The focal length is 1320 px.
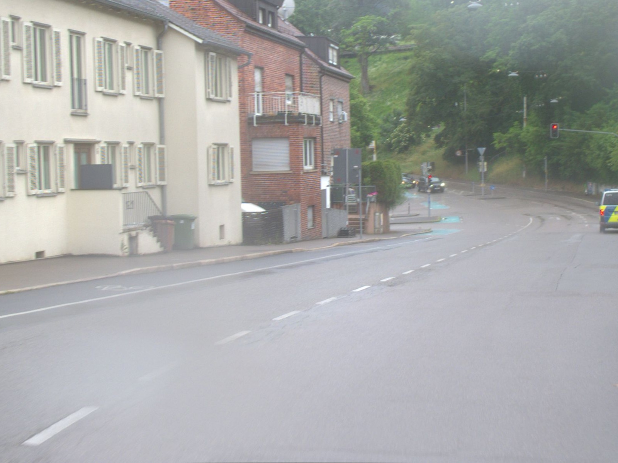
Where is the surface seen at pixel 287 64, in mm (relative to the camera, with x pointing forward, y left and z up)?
(55632, 911, 6979)

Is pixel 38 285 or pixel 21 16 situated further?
pixel 21 16

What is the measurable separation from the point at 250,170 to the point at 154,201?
6.53 metres

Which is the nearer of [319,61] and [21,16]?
[21,16]

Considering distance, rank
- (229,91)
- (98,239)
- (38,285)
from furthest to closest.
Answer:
(229,91) > (98,239) > (38,285)

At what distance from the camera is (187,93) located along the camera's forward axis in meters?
40.4

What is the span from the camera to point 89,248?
110 feet

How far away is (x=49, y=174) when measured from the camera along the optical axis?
104 ft

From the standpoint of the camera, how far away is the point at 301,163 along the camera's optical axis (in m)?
51.2

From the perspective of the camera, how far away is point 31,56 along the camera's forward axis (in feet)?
101

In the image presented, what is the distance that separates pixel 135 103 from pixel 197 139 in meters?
3.38

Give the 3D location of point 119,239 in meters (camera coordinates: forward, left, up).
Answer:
(33.38, 4.78, -0.19)

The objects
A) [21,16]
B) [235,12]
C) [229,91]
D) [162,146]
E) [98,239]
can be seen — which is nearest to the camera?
[21,16]

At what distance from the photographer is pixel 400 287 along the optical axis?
22386mm

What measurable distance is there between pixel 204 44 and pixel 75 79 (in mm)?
7659

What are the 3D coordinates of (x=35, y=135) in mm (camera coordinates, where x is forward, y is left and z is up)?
(31011, 6429, 2248)

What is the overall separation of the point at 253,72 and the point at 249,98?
6291 mm

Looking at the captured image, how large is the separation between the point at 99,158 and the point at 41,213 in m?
4.09

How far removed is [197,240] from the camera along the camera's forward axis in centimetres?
3971

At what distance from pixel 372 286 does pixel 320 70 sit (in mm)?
44087

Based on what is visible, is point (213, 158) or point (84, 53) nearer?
point (84, 53)

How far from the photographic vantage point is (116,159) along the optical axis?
3604 cm

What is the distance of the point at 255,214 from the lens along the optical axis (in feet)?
148
